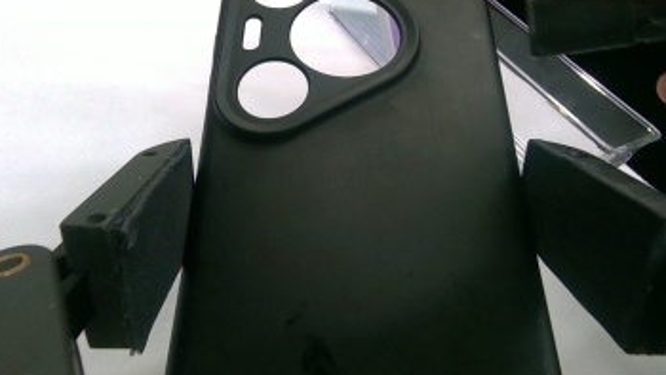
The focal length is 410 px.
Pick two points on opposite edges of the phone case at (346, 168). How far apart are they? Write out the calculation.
Actual size ~ 6.6 cm
Opposite edges: (198, 168), (516, 168)
Size in the image = 516 - 198 = 318 px
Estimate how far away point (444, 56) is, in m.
0.098
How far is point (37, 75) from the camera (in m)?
0.199
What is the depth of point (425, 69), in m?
0.096
